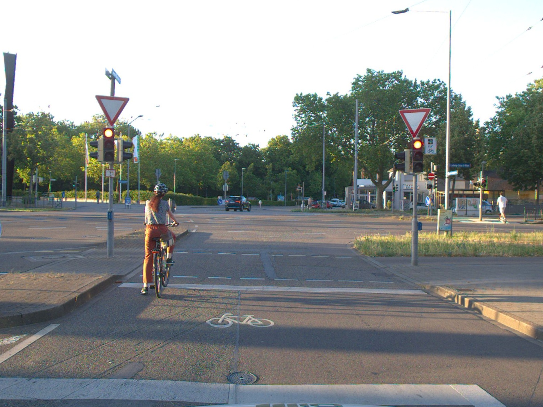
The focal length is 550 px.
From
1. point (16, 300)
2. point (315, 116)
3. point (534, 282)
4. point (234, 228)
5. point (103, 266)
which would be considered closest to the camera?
point (16, 300)

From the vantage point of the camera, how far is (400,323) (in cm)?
727

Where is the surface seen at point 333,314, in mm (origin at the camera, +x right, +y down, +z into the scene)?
(872, 1487, 7713)

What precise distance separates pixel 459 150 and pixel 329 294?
52.5 m

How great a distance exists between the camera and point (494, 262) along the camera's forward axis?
14.6 metres

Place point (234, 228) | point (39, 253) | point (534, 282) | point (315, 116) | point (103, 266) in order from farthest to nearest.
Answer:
point (315, 116), point (234, 228), point (39, 253), point (103, 266), point (534, 282)

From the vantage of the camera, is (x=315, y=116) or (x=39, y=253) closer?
(x=39, y=253)

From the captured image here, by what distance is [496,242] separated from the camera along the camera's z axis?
65.3ft

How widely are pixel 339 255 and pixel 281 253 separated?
5.98 feet

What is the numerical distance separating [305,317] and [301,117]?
6224cm

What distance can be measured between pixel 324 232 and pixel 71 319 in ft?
63.2

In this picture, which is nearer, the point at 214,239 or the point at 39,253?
the point at 39,253

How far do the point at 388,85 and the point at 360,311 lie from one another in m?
61.7

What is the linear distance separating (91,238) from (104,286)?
36.7 ft

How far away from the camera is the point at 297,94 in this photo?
6927 cm

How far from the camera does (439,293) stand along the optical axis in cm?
992

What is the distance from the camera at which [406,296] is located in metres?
9.46

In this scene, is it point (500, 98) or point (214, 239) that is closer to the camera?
point (214, 239)

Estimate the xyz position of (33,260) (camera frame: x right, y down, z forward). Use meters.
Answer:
(-5.96, 1.35, 13.69)

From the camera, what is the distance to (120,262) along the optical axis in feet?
43.0

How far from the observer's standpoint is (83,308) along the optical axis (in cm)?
786

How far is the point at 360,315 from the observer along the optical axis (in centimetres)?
777

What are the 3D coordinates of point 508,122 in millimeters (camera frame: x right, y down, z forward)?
(29280, -9472, 67626)
